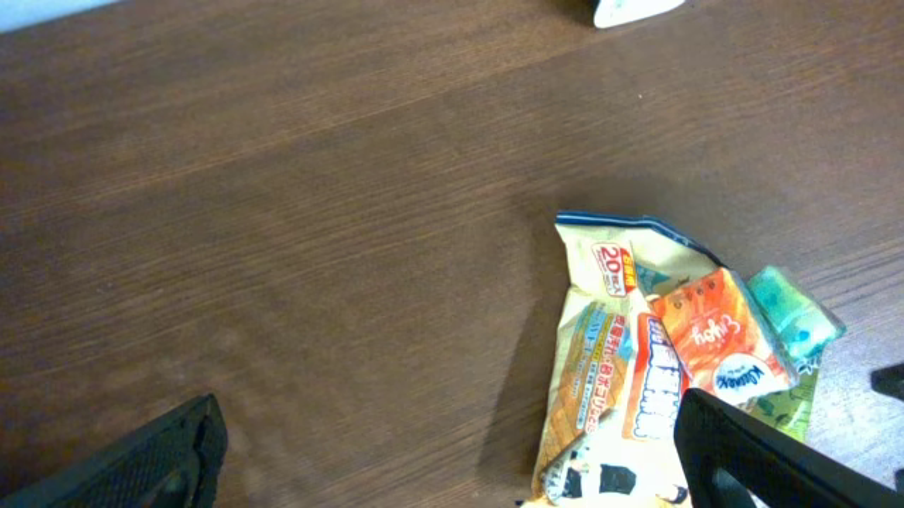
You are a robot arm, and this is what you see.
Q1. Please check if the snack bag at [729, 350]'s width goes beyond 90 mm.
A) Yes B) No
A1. B)

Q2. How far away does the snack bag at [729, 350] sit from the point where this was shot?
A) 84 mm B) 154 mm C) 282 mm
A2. C)

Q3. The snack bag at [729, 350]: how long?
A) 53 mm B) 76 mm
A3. B)

